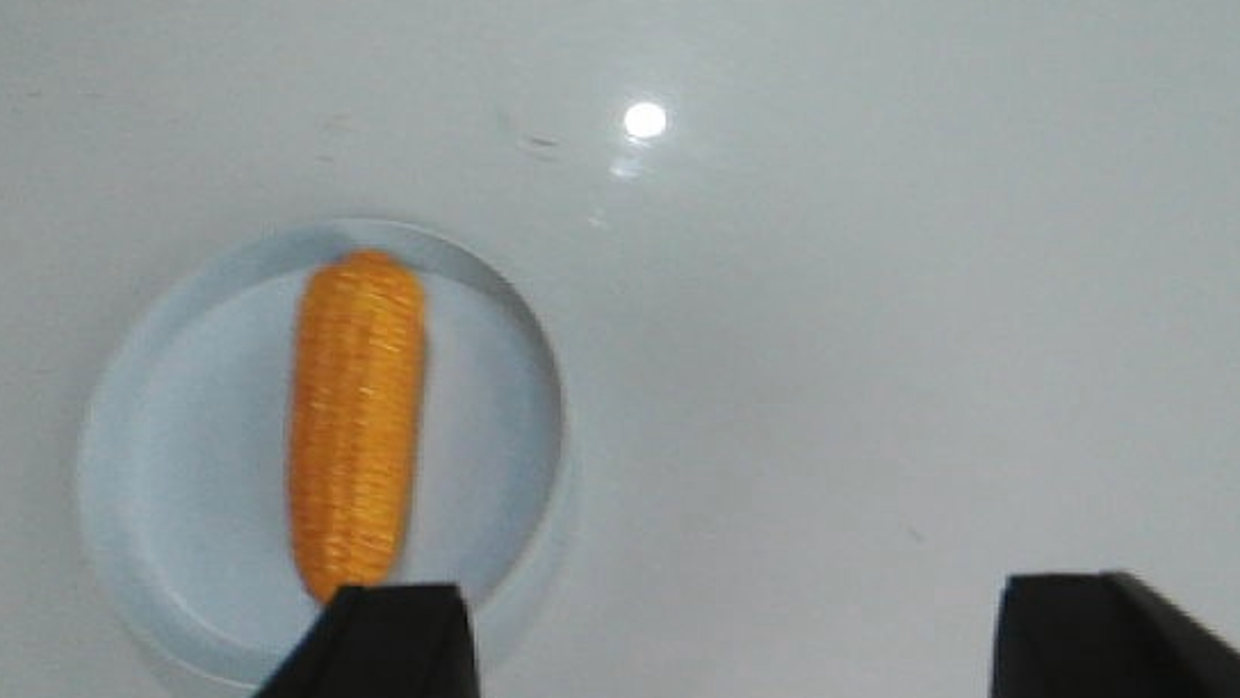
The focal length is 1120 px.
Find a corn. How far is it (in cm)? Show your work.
Location: (359, 334)
Opposite edges: (290, 421), (414, 431)
Span in pixels = √((414 - 290)² + (431 - 421)²) = 124 px
Physical span ≈ 4.4 cm
Depth = focal length × physical span / span in pixels = 1120 × 4.4 / 124 = 39.7 cm
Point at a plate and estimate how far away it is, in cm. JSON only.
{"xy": [181, 459], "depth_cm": 44.6}
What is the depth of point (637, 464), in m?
0.447
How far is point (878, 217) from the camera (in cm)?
47.8
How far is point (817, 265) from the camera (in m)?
0.472
